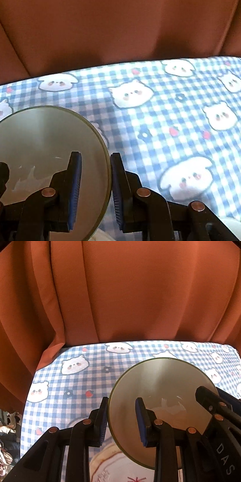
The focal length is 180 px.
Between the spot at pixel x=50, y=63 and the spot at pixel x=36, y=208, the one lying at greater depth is the spot at pixel x=50, y=63.
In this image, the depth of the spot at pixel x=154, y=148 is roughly 13 inches.
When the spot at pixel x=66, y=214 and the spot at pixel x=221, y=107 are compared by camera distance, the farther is the spot at pixel x=221, y=107.
